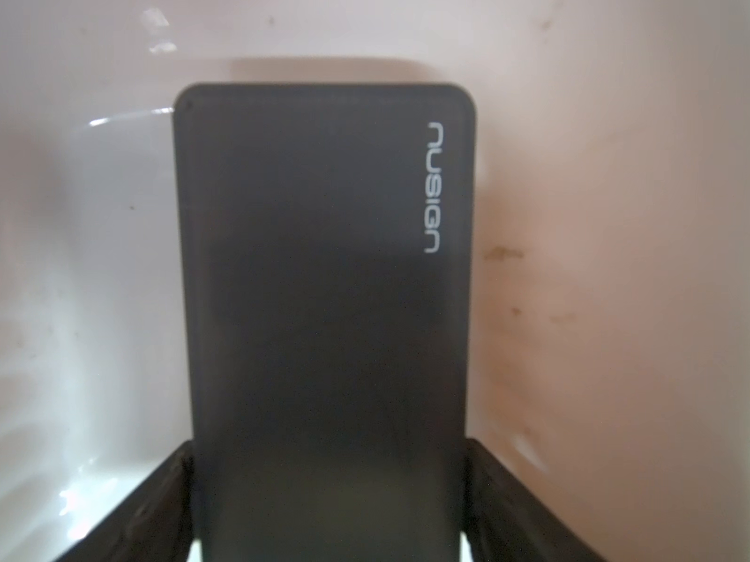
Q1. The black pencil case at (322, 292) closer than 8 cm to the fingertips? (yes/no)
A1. Yes.

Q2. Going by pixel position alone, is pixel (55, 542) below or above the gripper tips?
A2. Below.

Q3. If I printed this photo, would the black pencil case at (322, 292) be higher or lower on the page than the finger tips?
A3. Higher.

